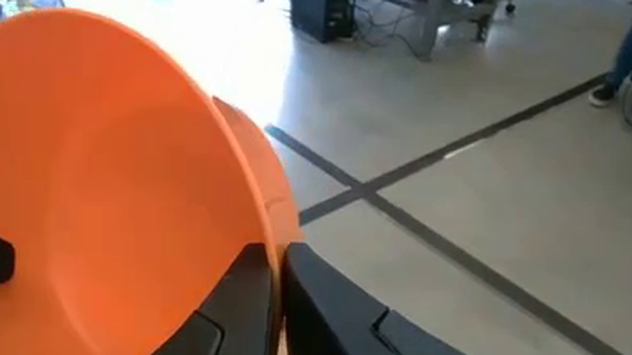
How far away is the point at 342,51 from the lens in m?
3.497

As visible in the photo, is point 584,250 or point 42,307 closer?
point 42,307

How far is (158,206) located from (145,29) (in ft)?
12.868

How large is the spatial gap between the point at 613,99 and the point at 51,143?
339.8cm

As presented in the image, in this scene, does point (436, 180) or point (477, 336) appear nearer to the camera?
point (477, 336)

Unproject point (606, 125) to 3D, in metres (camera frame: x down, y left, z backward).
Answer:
(-0.255, -1.418, -2.838)

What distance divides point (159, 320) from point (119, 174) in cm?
4.5

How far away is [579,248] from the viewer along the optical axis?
6.740 feet

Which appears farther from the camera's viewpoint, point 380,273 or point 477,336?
point 380,273

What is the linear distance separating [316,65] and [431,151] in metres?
1.094

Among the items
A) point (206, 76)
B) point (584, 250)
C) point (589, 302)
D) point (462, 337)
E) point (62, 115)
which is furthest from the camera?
point (206, 76)

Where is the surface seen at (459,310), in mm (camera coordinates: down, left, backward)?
(421, -445, -1748)

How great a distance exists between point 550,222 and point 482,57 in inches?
63.73

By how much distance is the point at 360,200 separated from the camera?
218.6cm

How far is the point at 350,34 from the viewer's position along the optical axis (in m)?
3.751

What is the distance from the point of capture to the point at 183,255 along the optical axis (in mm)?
149

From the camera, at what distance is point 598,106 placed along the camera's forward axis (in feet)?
9.849

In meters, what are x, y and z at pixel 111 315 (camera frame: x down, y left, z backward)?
(0.042, 0.063, -0.154)

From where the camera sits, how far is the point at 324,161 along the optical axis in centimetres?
241.0

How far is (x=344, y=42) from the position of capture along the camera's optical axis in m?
3.631

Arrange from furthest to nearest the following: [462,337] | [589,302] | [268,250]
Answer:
[589,302]
[462,337]
[268,250]

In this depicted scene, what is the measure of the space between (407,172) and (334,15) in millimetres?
1658

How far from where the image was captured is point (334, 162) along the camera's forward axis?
2402 mm
